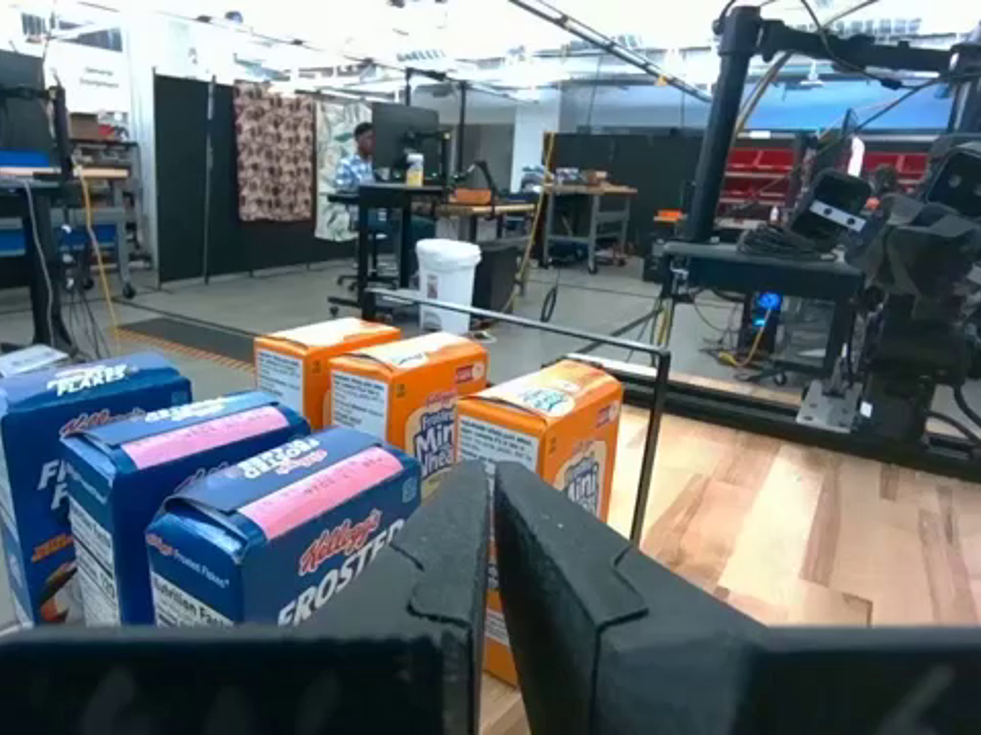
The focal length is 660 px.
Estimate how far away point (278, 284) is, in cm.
559.3
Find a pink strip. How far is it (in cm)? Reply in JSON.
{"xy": [323, 491], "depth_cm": 18.6}
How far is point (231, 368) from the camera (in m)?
3.528
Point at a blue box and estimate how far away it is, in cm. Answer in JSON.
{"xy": [268, 533], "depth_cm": 17.0}
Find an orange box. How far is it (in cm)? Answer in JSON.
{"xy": [540, 421], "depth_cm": 24.9}
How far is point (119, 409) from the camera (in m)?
0.264
